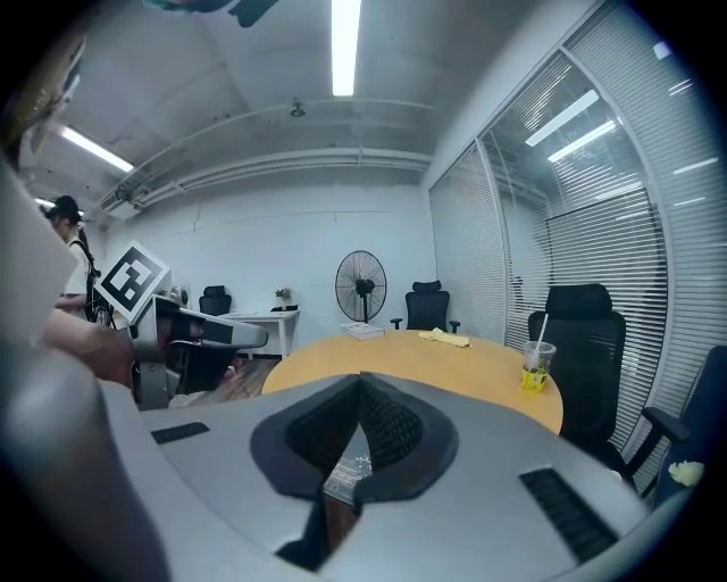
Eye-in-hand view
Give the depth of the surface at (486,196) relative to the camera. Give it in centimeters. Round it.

Roughly 118 cm.

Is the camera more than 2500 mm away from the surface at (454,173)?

No.

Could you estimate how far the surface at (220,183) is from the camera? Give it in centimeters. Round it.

Roughly 222 cm.

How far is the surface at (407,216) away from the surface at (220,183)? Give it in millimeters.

Roughly 3220 mm.

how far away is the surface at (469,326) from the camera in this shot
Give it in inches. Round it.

Roughly 59 in.

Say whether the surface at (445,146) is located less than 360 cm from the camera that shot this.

Yes.

